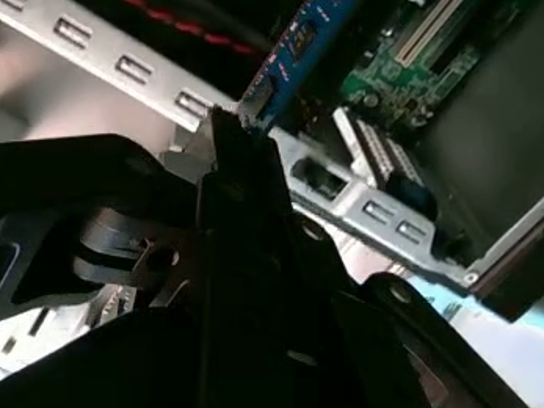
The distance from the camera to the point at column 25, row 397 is 65 millimeters.
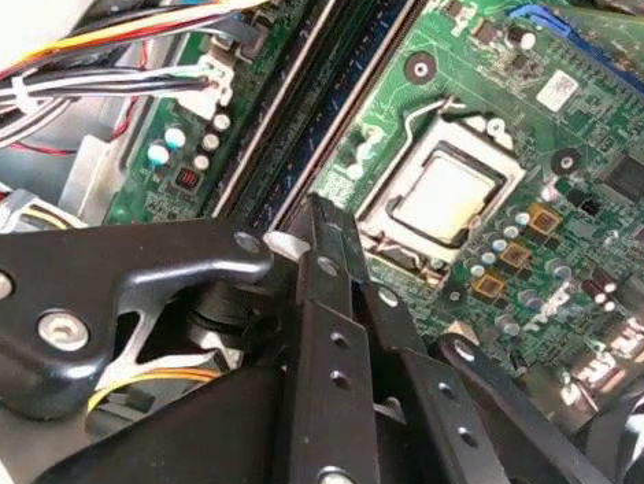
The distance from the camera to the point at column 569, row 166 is 234 millimeters.
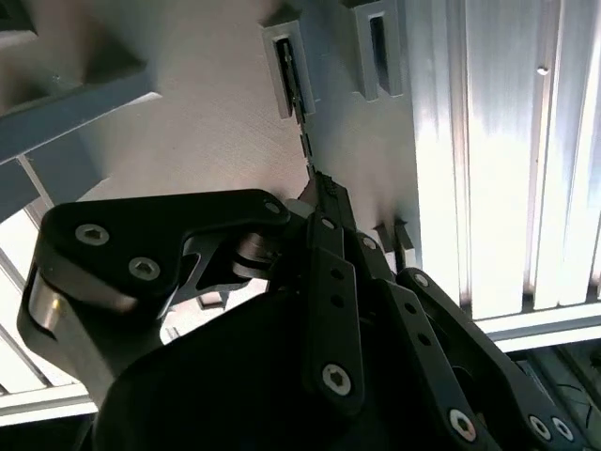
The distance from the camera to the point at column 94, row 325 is 71 millimeters.
